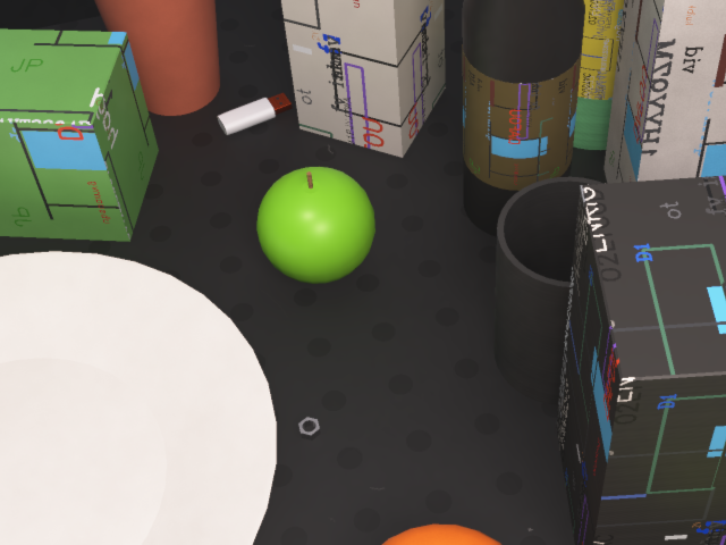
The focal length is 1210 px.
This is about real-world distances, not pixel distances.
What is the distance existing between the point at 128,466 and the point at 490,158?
0.242 metres

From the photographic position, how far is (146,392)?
62.2cm

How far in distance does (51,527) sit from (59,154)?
197 millimetres

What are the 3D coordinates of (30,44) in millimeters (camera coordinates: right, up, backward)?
(-183, 125, -671)

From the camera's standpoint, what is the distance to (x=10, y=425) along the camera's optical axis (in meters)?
0.616

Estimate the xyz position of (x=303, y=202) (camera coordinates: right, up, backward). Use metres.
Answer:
(-0.031, 0.036, -0.628)

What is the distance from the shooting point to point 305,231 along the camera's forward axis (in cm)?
62.5

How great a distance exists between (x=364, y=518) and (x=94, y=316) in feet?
0.612

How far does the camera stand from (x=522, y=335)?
1.890 feet

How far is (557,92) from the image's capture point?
0.600 meters

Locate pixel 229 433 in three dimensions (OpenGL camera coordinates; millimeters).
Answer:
(-65, -78, -590)

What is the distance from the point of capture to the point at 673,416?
42.4 centimetres

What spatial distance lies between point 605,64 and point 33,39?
317 millimetres

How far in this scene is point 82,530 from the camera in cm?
57.4

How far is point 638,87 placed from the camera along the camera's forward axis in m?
0.598

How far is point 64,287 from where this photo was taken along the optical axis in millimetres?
654
